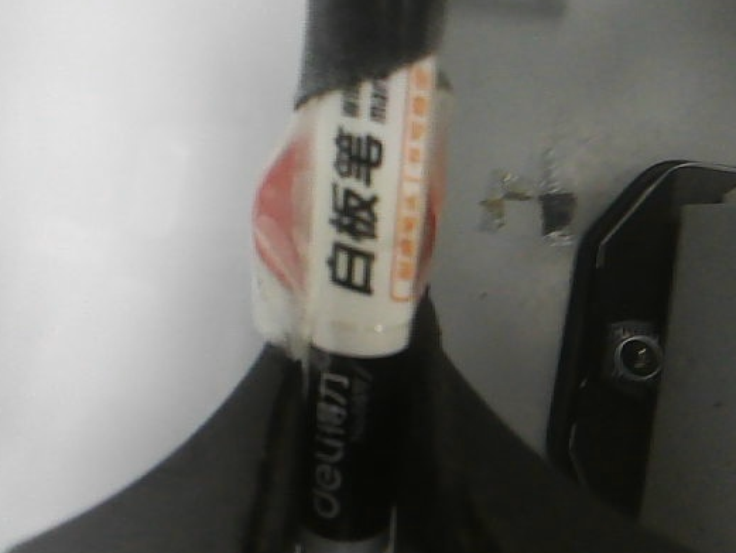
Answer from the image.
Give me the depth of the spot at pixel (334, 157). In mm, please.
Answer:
96 mm.
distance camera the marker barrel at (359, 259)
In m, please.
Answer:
Roughly 0.099 m.
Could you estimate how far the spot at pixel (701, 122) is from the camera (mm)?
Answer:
Estimated at 1005 mm.
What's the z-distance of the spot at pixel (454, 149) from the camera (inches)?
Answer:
41.1 in from the camera.
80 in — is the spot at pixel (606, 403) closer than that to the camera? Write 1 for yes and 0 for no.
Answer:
1
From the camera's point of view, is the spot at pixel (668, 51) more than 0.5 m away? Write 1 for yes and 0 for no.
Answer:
1
